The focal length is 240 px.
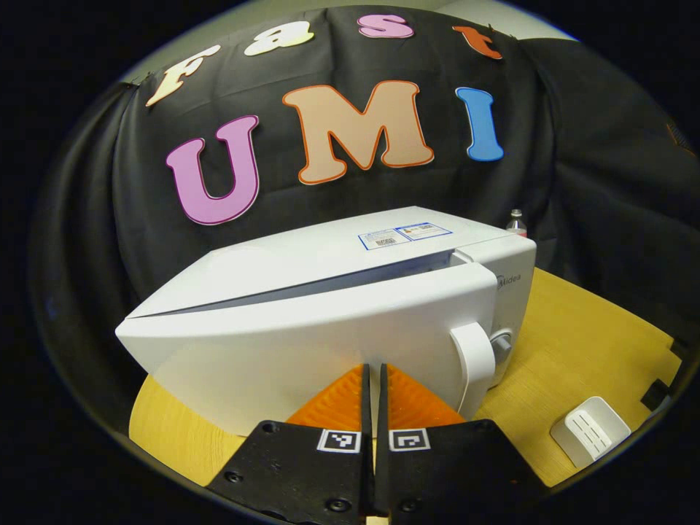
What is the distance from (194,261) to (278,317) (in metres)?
0.60

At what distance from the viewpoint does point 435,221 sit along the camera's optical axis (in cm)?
24.2

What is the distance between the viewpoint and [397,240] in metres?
0.19

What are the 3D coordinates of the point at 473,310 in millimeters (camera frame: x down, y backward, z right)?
(33, -124, 74)

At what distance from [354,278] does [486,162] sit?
0.64 m

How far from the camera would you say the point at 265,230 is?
54.8cm

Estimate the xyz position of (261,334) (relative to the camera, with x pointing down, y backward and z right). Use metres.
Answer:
(0.044, -0.116, -0.049)

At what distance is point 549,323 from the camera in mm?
295

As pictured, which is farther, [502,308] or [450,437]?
[502,308]

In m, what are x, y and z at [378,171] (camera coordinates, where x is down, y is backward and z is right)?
(-0.249, -0.519, 0.063)

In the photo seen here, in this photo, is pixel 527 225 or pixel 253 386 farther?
pixel 527 225

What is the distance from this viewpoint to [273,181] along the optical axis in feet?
1.66

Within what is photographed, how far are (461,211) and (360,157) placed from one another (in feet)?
1.05

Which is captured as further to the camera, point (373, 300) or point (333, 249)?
point (333, 249)

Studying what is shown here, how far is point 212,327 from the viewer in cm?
11.7

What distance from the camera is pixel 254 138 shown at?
455 mm

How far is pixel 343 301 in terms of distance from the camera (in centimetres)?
12.3

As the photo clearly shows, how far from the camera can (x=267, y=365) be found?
125 millimetres

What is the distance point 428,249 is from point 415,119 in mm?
521

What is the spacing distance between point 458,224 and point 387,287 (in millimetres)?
141

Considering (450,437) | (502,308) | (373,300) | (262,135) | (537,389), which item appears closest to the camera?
(450,437)

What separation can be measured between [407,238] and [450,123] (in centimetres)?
54.1

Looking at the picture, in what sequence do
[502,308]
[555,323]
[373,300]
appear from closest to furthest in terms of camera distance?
[373,300]
[502,308]
[555,323]
